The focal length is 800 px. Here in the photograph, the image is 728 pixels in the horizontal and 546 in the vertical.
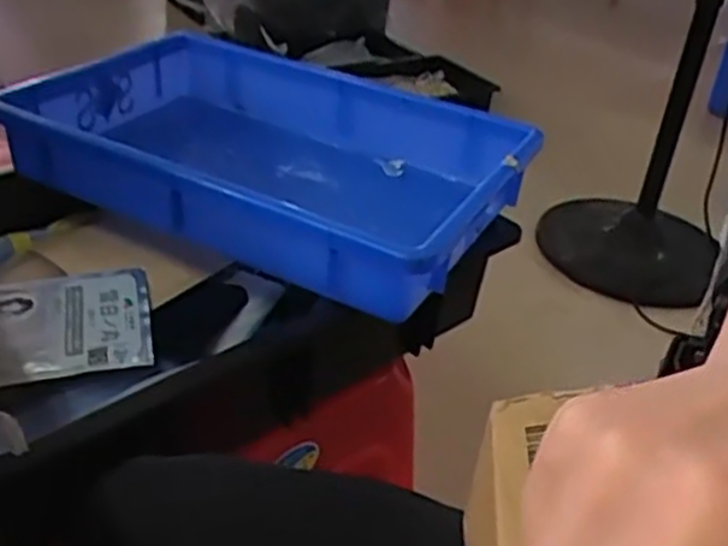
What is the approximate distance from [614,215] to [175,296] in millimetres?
1339

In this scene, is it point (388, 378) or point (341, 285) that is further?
point (388, 378)

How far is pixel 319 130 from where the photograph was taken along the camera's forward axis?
0.71 m

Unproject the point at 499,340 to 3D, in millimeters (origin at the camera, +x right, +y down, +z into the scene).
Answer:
(266, 133, 1576)

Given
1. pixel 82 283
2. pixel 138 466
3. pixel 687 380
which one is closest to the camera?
pixel 687 380

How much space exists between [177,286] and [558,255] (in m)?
1.20

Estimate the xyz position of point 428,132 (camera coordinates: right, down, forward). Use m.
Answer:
(0.055, -0.120, 0.683)

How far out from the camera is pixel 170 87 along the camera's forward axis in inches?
28.02

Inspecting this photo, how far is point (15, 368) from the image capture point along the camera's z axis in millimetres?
508

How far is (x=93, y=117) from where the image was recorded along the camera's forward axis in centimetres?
64.9

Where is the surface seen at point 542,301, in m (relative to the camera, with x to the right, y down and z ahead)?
(0.355, 0.056, 1.609)

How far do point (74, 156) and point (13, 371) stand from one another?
14.9cm

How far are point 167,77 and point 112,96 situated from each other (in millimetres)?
55

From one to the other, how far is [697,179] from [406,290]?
147.0cm

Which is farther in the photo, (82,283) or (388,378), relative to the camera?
(388,378)

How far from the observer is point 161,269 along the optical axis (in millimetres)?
592

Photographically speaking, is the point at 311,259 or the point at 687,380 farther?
the point at 311,259

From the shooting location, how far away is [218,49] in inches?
27.32

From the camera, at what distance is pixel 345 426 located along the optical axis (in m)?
0.60

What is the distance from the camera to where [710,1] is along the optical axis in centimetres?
150.1

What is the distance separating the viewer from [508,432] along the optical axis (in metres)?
0.28

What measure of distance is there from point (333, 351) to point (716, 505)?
422mm

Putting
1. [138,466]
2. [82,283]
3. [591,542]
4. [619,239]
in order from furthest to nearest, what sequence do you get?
[619,239]
[82,283]
[138,466]
[591,542]
